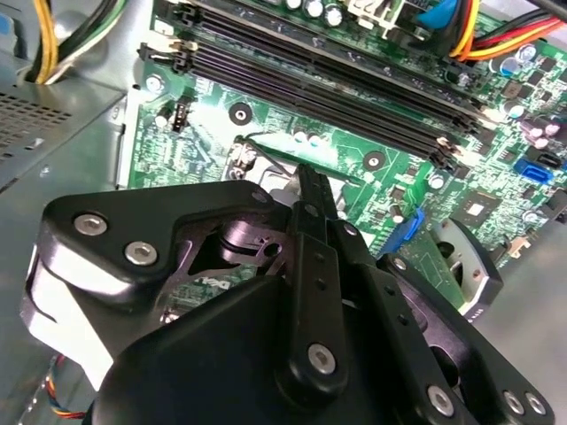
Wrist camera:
Q: Relative to the camera, is pixel (443, 190) farther off than pixel (528, 57)? Write 1 for yes and 0 for no.
A: 1
Q: Does pixel (159, 202) lie farther from the camera than pixel (247, 235)? Write 1 for yes and 0 for no.
A: 0
Q: Find the depth of pixel (110, 216). Use millimeters.
A: About 76 mm
Q: Pixel (543, 363): more than 500 mm from the lens or not? Write 1 for yes and 0 for no.
A: 0
